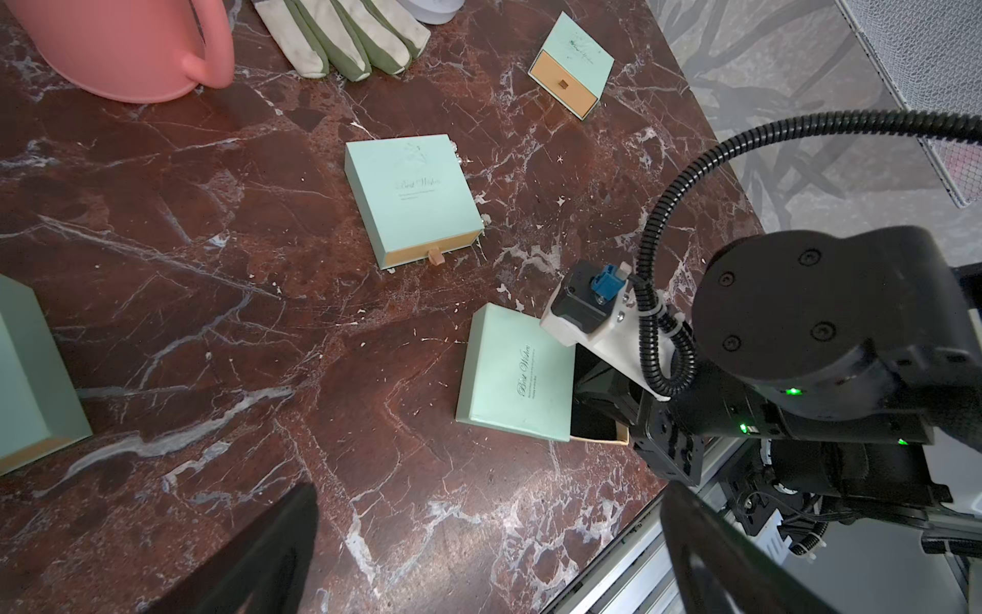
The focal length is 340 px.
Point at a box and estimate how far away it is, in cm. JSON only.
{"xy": [414, 199], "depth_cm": 28.8}
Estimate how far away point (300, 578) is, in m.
0.087
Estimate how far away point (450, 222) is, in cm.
29.6
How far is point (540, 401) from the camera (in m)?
0.285
